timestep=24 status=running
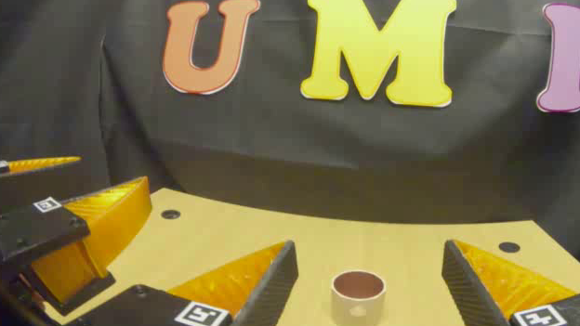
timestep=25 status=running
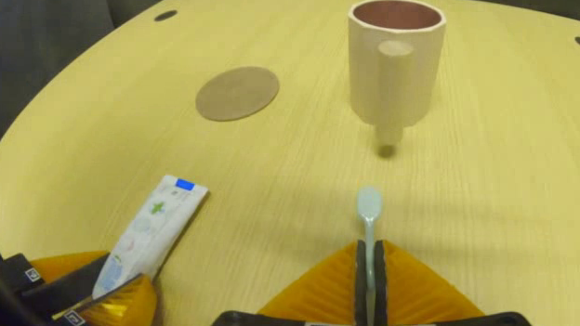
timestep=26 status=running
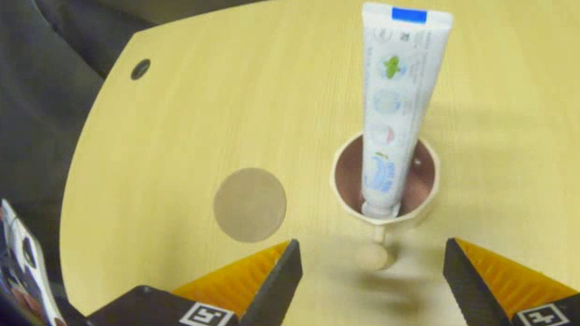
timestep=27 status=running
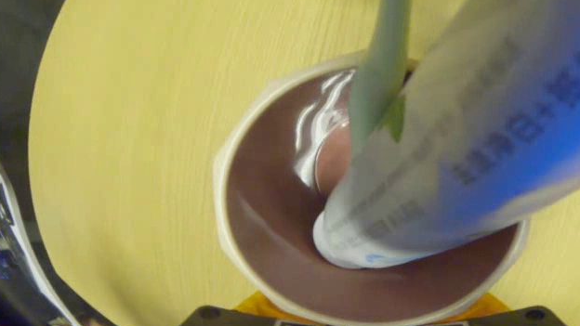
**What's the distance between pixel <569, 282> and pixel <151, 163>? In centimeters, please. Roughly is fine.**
43 cm

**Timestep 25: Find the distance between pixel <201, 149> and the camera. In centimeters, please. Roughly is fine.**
27 cm

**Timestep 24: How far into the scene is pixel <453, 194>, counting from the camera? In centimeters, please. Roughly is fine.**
66 cm

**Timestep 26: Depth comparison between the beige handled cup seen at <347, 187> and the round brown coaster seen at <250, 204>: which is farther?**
The round brown coaster

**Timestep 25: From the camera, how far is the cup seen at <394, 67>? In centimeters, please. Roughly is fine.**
16 cm

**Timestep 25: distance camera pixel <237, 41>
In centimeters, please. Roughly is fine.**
39 cm

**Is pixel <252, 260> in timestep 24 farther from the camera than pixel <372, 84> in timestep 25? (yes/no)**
No

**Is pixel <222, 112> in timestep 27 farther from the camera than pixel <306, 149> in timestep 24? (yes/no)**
No

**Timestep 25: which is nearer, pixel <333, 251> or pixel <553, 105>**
Pixel <333, 251>

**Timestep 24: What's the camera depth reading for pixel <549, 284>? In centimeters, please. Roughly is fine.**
8 cm

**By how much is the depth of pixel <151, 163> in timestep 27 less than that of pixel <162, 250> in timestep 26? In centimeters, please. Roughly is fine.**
8 cm

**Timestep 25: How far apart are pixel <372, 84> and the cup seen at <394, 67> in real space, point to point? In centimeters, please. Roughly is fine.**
5 cm

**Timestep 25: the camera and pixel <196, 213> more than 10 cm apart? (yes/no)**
Yes

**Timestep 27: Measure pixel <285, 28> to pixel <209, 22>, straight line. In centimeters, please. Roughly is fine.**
8 cm

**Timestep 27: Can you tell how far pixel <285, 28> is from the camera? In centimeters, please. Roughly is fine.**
22 cm

